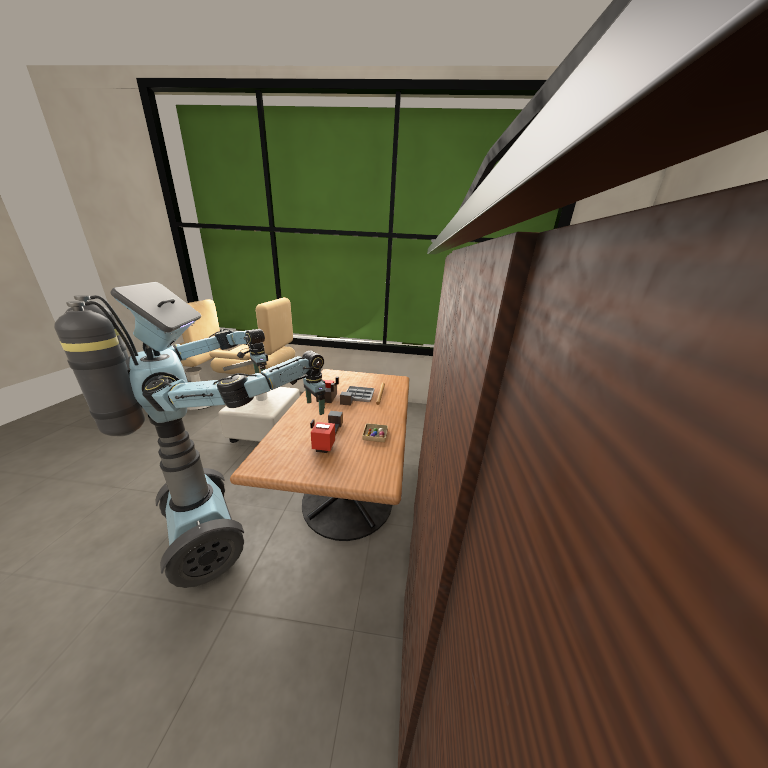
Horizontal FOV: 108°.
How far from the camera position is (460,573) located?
43.9 centimetres

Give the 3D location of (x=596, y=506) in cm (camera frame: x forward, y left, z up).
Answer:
(15.6, -12.0, -6.9)

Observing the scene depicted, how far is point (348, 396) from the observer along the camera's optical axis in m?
1.72

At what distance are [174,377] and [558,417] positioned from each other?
1332mm

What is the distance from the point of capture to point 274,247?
2852mm

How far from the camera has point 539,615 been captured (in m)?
0.20

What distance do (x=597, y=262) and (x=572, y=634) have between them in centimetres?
22.8

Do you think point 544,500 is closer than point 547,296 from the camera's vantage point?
Yes

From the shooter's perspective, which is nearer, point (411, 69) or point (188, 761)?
point (188, 761)

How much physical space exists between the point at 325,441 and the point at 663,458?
4.069ft

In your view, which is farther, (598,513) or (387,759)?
(387,759)

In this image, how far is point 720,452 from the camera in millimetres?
98

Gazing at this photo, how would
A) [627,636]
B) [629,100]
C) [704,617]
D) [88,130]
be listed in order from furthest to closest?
[88,130]
[627,636]
[704,617]
[629,100]

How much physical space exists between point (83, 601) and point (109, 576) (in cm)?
11.9

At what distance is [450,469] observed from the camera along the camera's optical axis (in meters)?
0.50

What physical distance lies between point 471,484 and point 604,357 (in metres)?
0.29

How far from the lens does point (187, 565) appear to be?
4.420ft

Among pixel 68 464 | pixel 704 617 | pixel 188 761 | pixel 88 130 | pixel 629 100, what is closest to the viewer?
pixel 629 100

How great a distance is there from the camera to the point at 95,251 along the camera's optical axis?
309.4 centimetres

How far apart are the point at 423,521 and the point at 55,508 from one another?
247.6 cm

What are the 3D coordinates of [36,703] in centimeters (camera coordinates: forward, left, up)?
(104.4, 130.5, -120.0)

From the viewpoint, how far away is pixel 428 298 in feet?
10.62

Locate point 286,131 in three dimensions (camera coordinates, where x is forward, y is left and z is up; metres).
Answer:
(2.752, 0.965, 2.500)
